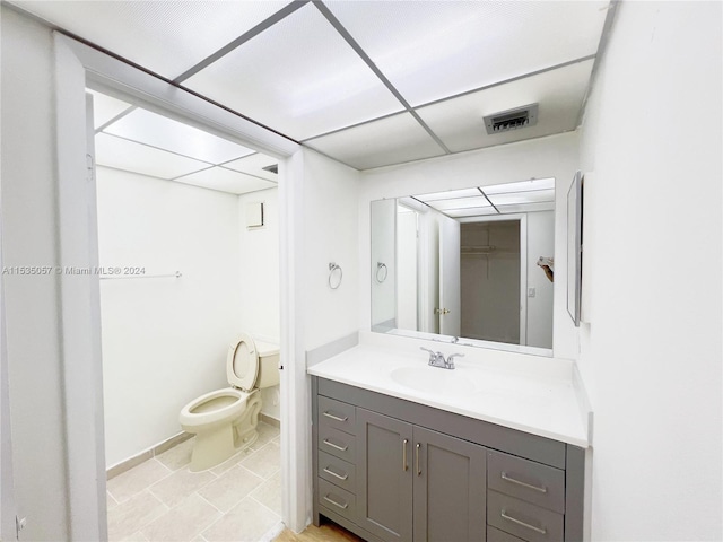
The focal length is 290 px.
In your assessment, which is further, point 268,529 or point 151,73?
point 268,529

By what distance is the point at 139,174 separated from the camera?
7.21 feet

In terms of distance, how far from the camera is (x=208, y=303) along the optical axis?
104 inches

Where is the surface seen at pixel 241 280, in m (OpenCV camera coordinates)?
(-1.19, 0.10, 2.89)

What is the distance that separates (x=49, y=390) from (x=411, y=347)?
66.1 inches

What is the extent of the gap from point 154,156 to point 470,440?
2376mm

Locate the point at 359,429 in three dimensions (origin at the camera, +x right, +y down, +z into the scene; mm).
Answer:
(-9, 830, 1528)

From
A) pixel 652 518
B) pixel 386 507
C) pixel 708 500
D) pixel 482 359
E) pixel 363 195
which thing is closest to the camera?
pixel 708 500

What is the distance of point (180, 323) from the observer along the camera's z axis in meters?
2.46

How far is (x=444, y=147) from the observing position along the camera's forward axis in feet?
5.53

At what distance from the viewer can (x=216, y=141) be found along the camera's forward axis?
162cm

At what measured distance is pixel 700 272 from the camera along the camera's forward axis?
39cm

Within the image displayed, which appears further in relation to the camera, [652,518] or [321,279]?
[321,279]

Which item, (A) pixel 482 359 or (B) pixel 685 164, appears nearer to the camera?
(B) pixel 685 164

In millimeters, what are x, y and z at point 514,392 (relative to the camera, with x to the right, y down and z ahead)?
(732, 581, 1398)

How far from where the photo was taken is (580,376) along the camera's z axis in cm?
130

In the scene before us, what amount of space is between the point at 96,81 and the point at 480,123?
58.9 inches

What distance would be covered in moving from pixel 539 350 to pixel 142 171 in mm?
2867

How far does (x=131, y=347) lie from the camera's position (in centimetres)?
218

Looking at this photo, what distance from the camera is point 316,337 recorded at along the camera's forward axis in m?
1.80

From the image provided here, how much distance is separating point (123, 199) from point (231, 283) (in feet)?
3.49

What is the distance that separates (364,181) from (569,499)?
199cm

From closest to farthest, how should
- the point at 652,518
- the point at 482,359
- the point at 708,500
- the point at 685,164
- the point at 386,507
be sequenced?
the point at 708,500 < the point at 685,164 < the point at 652,518 < the point at 386,507 < the point at 482,359
